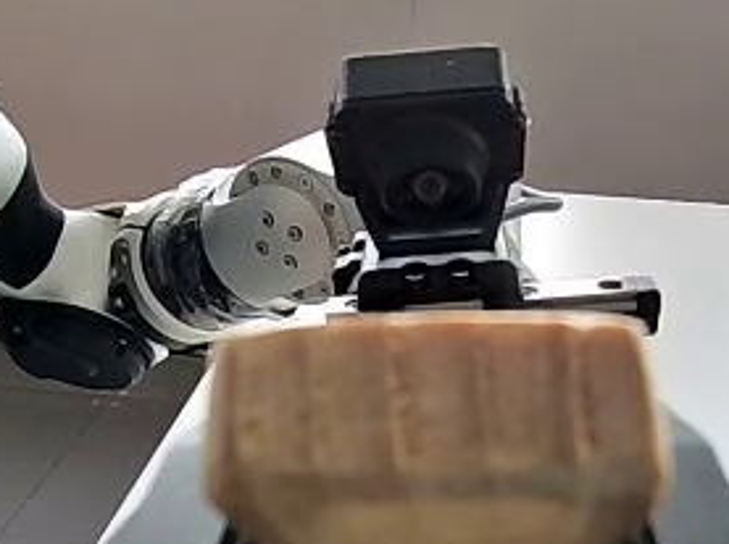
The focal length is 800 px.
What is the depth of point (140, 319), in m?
0.389
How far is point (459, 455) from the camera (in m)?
0.061
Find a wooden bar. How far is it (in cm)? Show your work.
Location: (438, 458)
Edges: (209, 487), (661, 487)
Apparent size = 661 − 209 = 452 px
Real size ≈ 3.6 cm
Distance = focal length × real size / apparent size = 800 × 3.6 / 452 = 6.4 cm
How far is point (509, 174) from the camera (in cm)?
21.7
